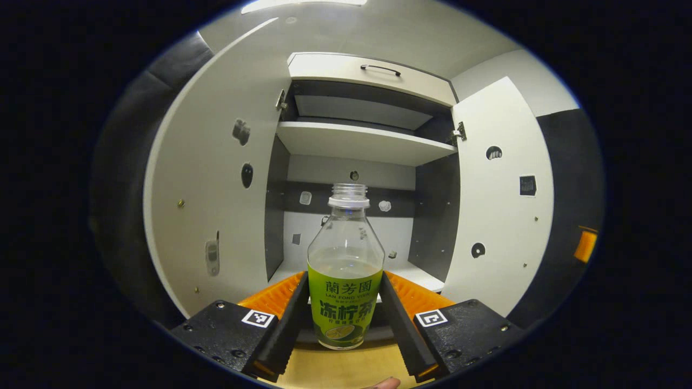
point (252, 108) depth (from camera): 0.185 m
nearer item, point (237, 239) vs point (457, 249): point (237, 239)
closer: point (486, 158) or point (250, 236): point (250, 236)
